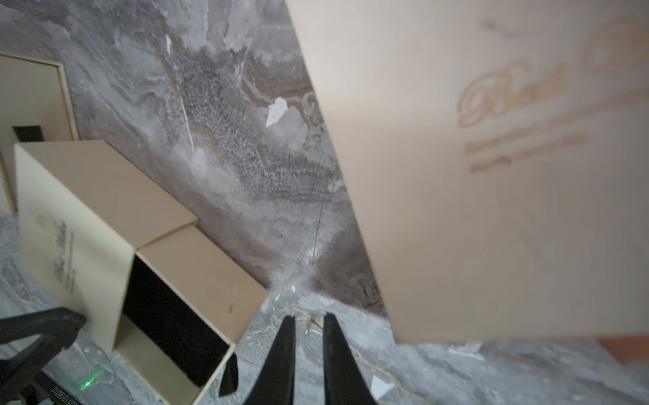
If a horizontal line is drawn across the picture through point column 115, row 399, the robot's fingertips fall above it.
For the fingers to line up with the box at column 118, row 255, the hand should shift 8.3 cm to the left.
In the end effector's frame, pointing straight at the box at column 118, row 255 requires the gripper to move up.
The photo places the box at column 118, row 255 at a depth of 9.7 cm.
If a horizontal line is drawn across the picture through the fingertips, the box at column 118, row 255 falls above it.
